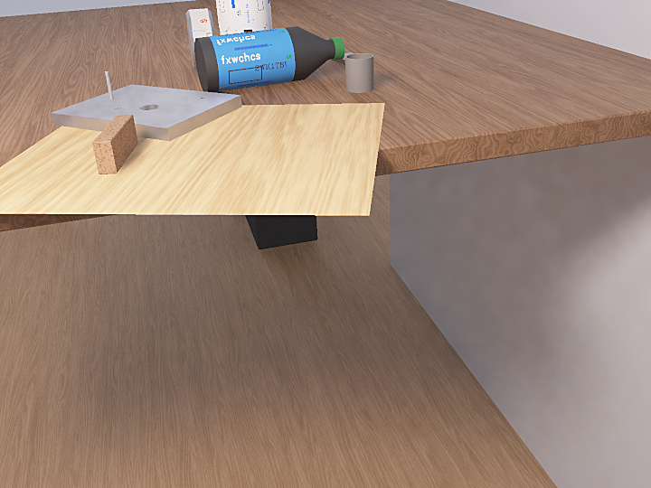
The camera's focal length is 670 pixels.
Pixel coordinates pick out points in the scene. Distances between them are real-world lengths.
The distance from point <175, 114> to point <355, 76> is 9.1 inches.
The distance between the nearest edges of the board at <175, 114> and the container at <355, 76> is 5.4 inches.
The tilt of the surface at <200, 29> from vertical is 29 deg.
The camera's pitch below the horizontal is 27 deg.
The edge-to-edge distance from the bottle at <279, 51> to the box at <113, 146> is 6.8 inches.
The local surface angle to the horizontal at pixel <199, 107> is 1 deg.
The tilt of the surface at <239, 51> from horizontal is 57 deg.
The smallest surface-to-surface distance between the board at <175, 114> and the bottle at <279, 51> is 0.8 inches.
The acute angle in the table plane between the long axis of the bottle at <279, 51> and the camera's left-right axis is 21 deg.
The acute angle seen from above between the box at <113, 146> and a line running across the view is 89 deg.
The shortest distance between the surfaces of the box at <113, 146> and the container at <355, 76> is 11.1 inches.
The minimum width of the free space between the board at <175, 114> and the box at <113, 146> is 0.7 inches.
